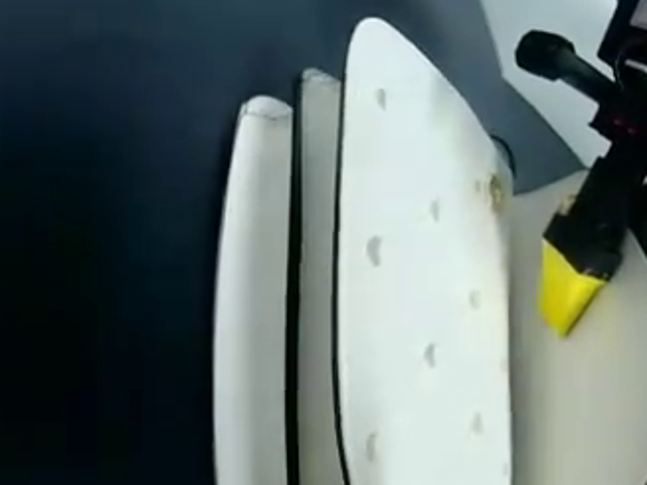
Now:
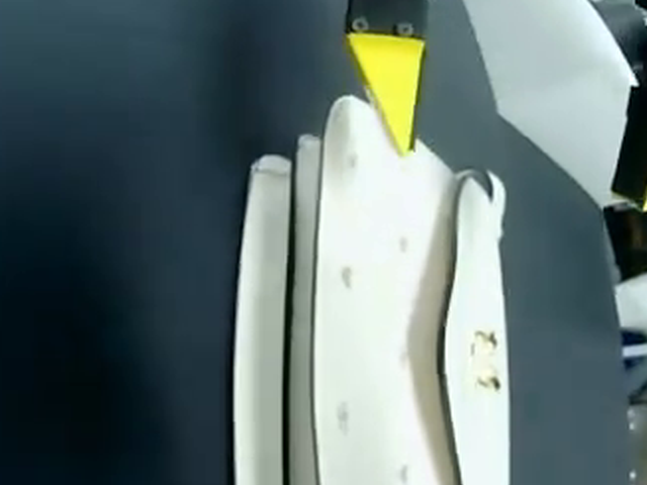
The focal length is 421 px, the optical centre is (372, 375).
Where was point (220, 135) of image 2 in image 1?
[204, 71]
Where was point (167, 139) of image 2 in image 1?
[139, 73]
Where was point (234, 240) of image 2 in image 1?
[216, 195]
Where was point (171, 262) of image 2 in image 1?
[136, 221]
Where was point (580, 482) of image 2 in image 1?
hidden
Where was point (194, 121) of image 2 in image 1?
[174, 54]
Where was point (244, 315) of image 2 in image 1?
[228, 289]
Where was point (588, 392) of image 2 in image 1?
hidden
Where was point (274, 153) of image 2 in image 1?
[267, 95]
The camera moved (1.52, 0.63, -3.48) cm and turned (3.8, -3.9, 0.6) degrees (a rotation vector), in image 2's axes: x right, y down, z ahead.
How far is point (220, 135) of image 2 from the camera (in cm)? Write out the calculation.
In image 1: (204, 71)
Lens distortion: too large to triangulate
Estimated depth ~ 16.8 cm
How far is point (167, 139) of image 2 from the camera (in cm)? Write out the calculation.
In image 1: (139, 73)
Lens distortion: too large to triangulate
Estimated depth ~ 15.1 cm
